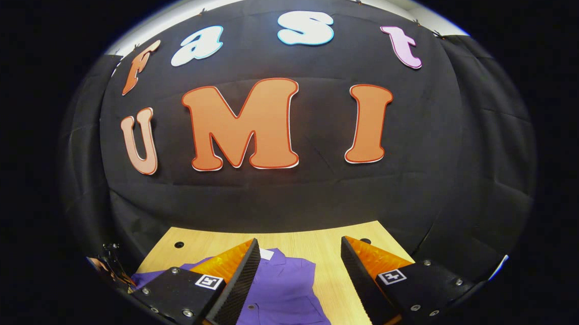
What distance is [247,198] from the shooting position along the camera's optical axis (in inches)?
21.85

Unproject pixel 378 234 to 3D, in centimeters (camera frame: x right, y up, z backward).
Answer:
(40.4, -36.7, -58.9)

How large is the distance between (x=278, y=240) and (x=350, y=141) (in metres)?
0.534

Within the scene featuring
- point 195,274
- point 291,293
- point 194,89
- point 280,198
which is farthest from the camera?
point 280,198

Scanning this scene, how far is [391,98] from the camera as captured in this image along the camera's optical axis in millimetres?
420

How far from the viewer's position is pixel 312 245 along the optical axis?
578mm

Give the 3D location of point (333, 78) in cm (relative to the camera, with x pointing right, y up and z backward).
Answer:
(12.3, 27.7, -39.7)

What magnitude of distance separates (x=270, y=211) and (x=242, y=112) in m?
0.415

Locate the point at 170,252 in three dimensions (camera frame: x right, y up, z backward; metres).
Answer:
(-0.540, -0.439, -0.463)

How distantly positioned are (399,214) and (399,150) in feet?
1.289

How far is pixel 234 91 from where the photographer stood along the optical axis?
39.8 centimetres

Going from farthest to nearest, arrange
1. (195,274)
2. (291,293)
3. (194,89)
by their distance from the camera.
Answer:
(194,89)
(291,293)
(195,274)

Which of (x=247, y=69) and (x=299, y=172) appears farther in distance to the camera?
(x=299, y=172)

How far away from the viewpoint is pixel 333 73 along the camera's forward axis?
1.283ft

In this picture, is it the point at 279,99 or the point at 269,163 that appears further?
the point at 269,163

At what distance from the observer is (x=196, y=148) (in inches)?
17.88

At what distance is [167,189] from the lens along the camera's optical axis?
52.4 cm

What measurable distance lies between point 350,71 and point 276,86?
0.750 ft

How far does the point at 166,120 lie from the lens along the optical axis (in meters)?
0.412

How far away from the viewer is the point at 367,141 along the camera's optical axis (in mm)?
481

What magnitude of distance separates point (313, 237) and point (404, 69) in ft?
2.811

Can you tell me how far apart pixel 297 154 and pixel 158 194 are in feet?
2.076

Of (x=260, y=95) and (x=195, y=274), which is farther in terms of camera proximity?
(x=260, y=95)
